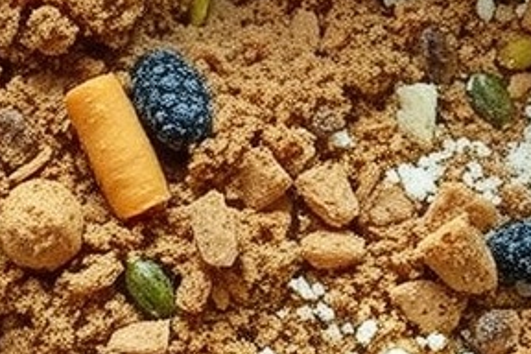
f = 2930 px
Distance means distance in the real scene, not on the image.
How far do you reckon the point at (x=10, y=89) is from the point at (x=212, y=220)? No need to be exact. 2 inches
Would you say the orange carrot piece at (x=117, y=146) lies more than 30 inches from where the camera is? no
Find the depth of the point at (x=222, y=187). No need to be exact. 21 inches
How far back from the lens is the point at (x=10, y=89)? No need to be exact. 21 inches
